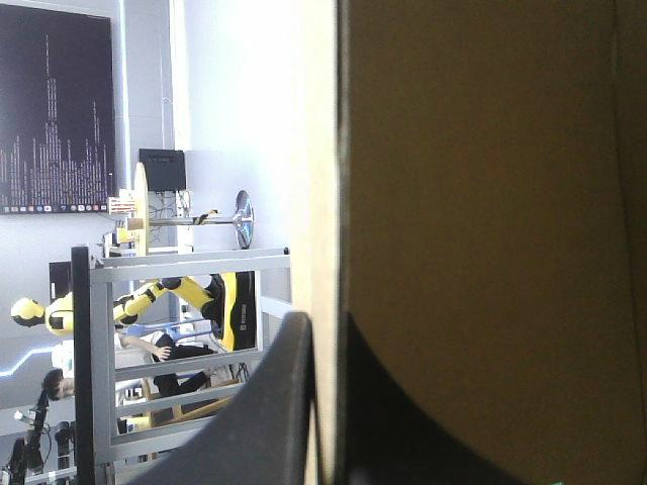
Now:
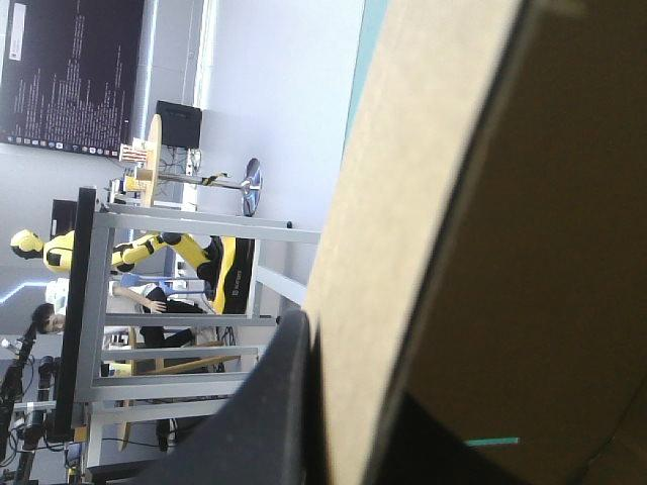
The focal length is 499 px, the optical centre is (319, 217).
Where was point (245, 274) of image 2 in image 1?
[249, 307]
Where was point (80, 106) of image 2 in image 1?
[63, 166]
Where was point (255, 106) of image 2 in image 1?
[235, 140]
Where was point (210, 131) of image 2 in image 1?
[196, 171]
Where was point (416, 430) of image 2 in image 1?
on the gripper
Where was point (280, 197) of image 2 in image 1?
[273, 225]
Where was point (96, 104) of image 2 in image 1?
[79, 162]
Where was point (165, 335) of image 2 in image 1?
[179, 382]
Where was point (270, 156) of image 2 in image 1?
[257, 186]
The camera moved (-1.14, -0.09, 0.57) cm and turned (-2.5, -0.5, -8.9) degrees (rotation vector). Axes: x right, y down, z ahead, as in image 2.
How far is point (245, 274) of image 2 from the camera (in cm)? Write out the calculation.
In image 1: (249, 307)
Lens distortion: small
Without the rotation = (249, 307) rotated by (2.5, 0.5, 8.9) degrees = (243, 273)
Shift in x = 243 - 245 = -2 px, too small to triangulate
Depth ≈ 357.3 cm
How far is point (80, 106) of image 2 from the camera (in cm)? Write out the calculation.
In image 1: (63, 166)
Lens distortion: small
Without the rotation = (63, 166) rotated by (2.5, 0.5, 8.9) degrees = (79, 105)
Shift in x = 79 - 80 = -1 px, too small to triangulate
Depth ≈ 500.5 cm
